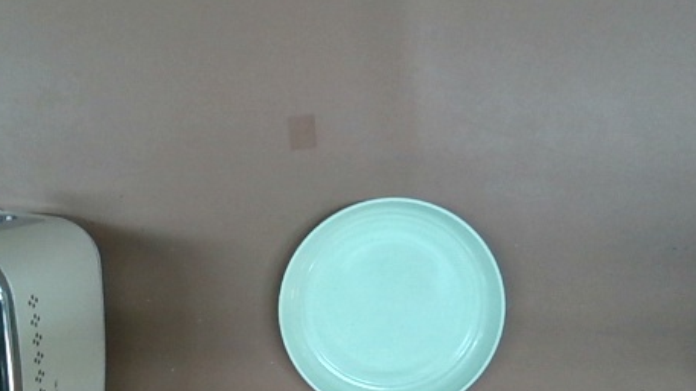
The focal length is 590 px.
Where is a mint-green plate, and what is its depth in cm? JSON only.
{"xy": [392, 298], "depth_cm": 53.3}
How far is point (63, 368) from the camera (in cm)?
43.7
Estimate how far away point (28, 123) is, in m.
0.52
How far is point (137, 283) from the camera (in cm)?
54.2
